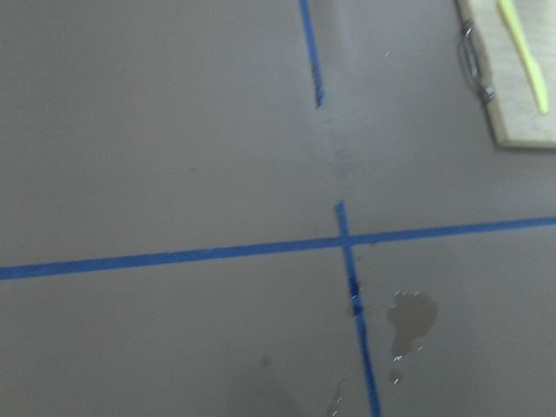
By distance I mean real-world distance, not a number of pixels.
**Question:** How far do you reckon the point at (x=523, y=380) is from the point at (x=169, y=86)?
**Answer:** 18.4 inches

**Question:** Range to the point at (x=367, y=358)?
**Answer:** 14.7 inches

**Question:** From the camera's point of view, is the point at (x=46, y=208) or the point at (x=523, y=380) farther away?
**Answer:** The point at (x=523, y=380)

**Question:** Tell me the distance from the viewpoint to the point at (x=400, y=177).
**Answer:** 17.5 inches

**Question:** Work out how far the point at (x=169, y=86) is from the camera's viewpoint.
**Answer:** 15.6 inches

